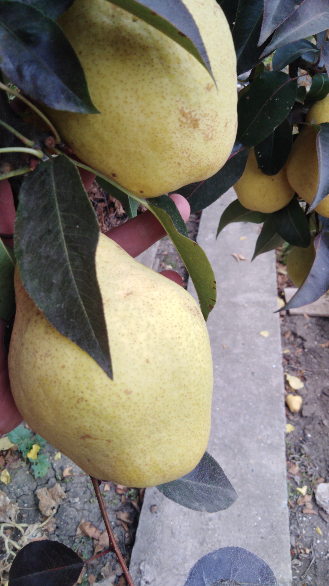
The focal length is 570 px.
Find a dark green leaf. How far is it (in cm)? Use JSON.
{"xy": [62, 255], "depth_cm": 24.8}
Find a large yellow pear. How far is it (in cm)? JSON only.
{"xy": [139, 389], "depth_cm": 26.8}
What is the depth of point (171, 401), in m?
0.281
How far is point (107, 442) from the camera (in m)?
0.275
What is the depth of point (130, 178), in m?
0.284
